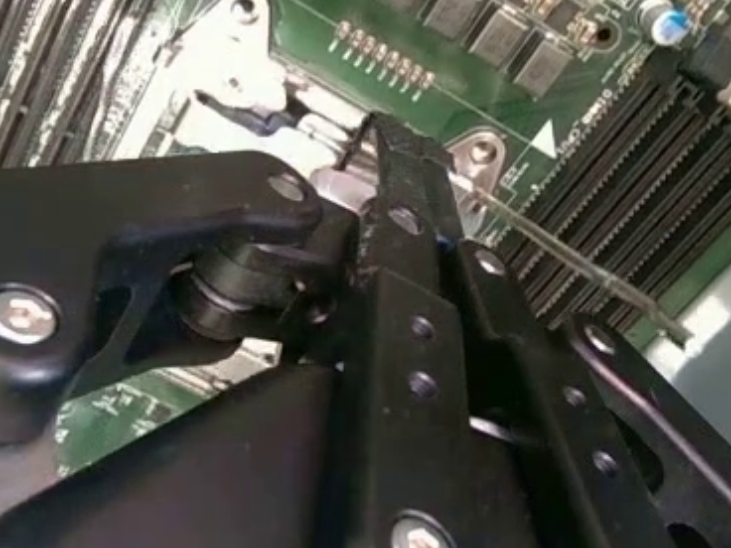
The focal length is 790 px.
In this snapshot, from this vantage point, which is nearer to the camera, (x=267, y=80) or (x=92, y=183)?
(x=92, y=183)

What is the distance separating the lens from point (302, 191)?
11.4 centimetres

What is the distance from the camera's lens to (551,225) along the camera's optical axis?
17.2 cm

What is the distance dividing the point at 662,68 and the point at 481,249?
56mm

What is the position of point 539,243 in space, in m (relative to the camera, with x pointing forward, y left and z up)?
(0.173, -0.038, 0.007)

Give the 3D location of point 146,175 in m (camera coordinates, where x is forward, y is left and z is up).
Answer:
(0.096, 0.027, 0.012)

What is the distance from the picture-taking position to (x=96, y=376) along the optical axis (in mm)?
95

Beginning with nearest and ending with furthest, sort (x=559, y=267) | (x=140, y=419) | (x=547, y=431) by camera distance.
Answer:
(x=547, y=431), (x=559, y=267), (x=140, y=419)

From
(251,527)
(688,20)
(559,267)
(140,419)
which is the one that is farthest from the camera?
(140,419)

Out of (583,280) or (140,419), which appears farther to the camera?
(140,419)

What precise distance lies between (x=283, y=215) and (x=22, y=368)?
0.155 feet

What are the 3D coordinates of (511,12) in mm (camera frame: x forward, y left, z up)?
(145, -27, 49)

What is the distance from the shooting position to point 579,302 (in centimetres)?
18.1

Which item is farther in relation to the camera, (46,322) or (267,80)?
(267,80)

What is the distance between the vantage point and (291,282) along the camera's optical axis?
112 millimetres

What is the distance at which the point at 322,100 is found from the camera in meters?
0.154

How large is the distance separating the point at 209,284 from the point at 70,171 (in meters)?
0.025

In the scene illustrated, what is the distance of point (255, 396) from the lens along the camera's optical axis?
0.080 meters

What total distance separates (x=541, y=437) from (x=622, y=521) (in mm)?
13

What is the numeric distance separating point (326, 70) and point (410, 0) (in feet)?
0.076

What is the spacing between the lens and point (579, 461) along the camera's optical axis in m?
0.084

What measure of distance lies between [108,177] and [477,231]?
0.325 feet

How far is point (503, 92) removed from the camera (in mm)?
157
